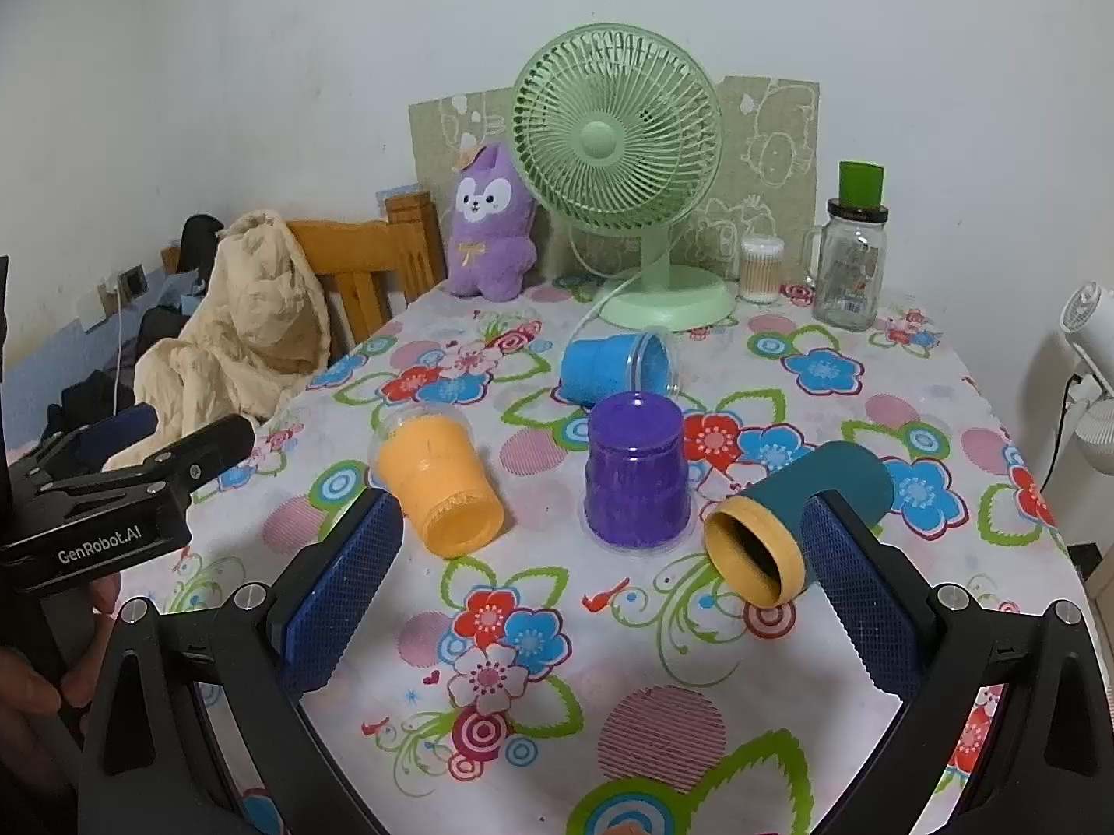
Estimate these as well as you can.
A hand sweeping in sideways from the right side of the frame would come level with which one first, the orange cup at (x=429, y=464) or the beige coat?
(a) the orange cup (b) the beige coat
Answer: (a) the orange cup
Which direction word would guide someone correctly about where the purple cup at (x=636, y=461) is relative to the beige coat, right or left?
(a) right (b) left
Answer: (a) right
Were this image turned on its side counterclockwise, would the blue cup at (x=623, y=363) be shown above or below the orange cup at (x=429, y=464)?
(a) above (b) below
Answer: (a) above
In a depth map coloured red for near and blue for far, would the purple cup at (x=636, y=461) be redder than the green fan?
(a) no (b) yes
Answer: (b) yes
